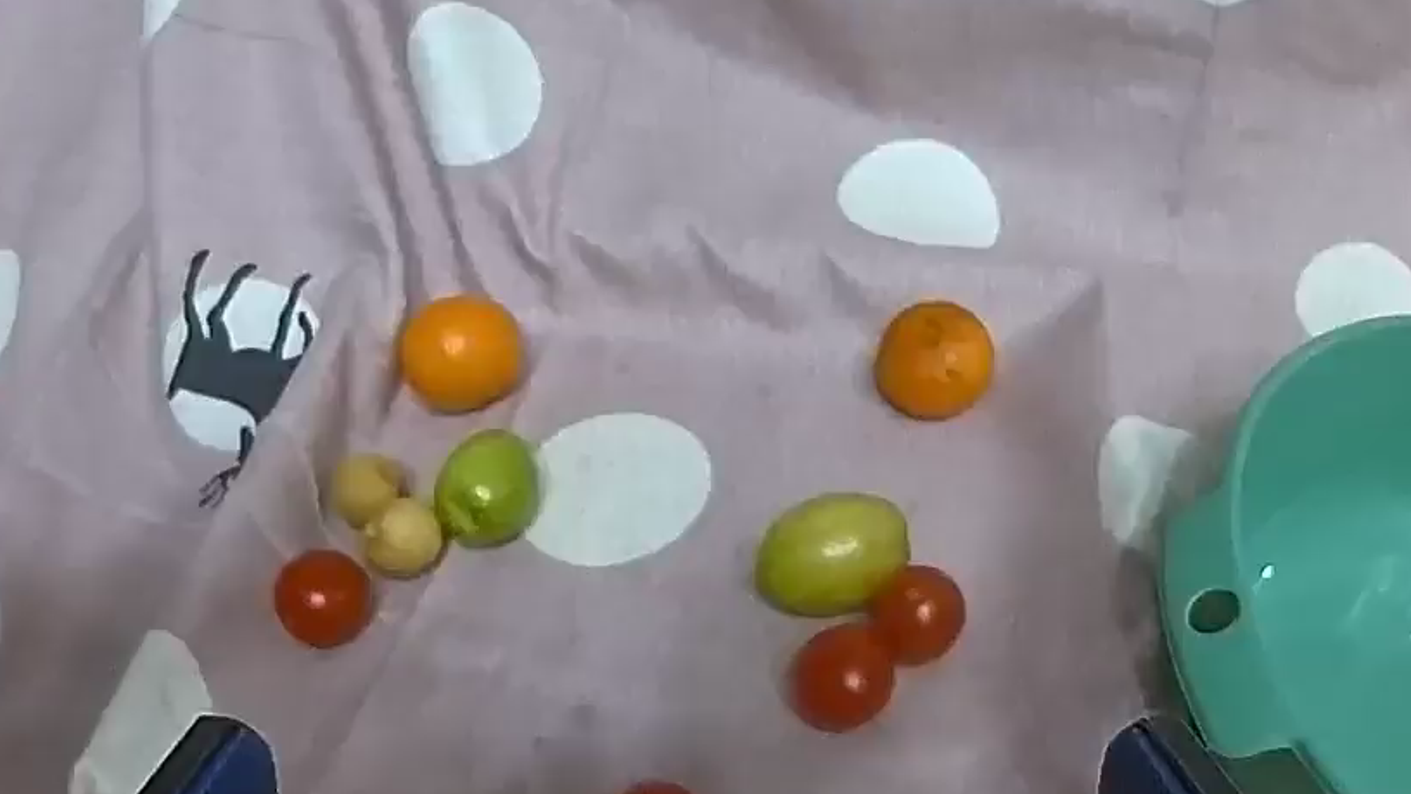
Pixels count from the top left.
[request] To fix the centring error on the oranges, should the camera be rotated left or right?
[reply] Left.
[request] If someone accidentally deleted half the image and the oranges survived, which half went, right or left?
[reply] Right.
